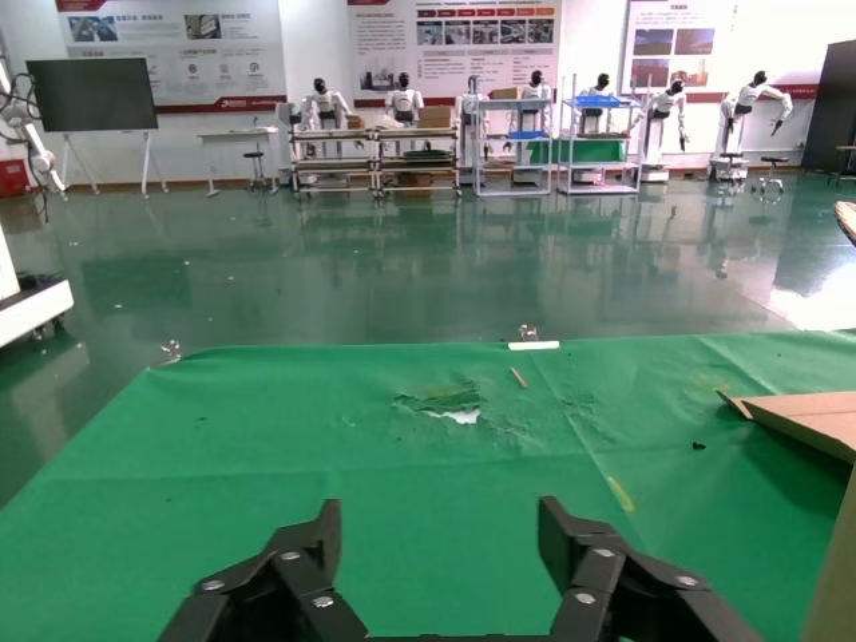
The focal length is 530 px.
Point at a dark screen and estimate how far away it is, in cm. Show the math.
Position in the image: (92, 94)
Edges: (35, 96), (152, 94)
Size in pixels = √((152 − 35)² + (96 − 94)²) = 117 px
True size ≈ 108.8 cm
Distance from the camera = focal length × true size / size in pixels = 530 × 108.8 / 117 = 492.9 cm
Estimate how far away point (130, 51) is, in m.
5.083
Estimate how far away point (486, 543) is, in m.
0.427
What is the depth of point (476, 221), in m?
4.266
